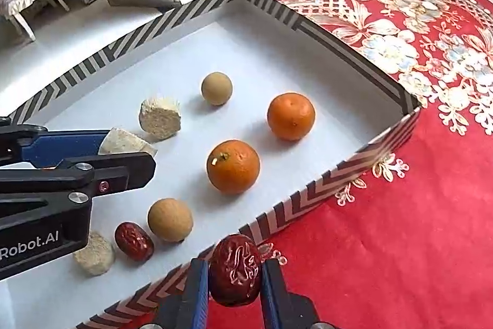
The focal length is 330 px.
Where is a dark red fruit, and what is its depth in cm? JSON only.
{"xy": [235, 261], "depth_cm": 11.7}
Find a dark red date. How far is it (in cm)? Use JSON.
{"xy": [130, 237], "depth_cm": 19.1}
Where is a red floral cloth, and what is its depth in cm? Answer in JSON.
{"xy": [489, 244], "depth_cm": 15.4}
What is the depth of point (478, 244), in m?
0.156
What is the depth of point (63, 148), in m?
0.157
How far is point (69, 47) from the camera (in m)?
1.906
